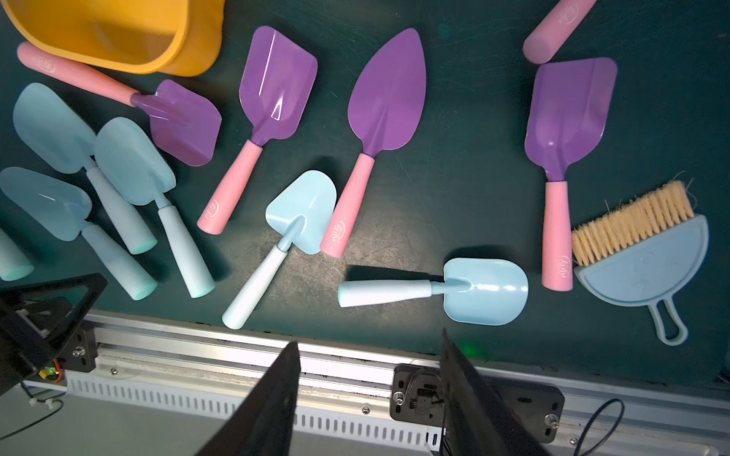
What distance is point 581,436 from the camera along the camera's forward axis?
316 mm

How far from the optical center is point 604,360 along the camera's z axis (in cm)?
29.8

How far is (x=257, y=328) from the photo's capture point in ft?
1.07

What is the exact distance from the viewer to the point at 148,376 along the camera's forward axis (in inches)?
13.84

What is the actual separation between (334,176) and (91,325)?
0.39 m

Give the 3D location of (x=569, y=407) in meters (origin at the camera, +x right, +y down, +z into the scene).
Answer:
(0.249, 0.217, 0.312)

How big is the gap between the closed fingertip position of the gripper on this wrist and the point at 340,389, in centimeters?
28.7

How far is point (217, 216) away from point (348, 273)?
0.503 ft

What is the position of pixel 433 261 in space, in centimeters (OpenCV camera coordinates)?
(7.8, 4.8, 29.0)

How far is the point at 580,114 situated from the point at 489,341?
242 millimetres

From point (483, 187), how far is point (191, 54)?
0.30m

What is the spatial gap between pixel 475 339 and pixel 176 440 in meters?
0.45

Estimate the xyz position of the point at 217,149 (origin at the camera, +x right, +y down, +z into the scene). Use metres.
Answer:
(-0.163, -0.069, 0.283)

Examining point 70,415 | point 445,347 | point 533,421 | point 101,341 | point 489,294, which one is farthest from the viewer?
point 70,415

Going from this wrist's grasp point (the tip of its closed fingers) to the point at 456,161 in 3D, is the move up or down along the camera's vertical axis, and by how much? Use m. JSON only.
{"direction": "up", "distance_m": 0.104}

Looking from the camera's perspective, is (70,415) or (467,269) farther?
(70,415)

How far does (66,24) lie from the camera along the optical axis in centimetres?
23.4

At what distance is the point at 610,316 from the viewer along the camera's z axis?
0.29 m

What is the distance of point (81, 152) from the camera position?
0.945ft

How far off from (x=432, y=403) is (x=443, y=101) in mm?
323

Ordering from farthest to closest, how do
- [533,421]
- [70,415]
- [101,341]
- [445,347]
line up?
[70,415] > [101,341] > [533,421] > [445,347]

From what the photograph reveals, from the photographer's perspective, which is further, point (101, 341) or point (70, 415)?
point (70, 415)

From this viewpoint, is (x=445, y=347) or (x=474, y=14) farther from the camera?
(x=474, y=14)

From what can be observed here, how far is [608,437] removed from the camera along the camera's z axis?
31.3 centimetres

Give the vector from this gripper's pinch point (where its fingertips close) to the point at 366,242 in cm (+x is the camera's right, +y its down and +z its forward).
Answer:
(0.1, -2.3, 19.7)

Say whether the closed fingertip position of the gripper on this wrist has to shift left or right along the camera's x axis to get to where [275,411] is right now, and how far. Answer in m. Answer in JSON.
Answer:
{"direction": "left", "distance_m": 0.026}

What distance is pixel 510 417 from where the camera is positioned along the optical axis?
0.06 metres
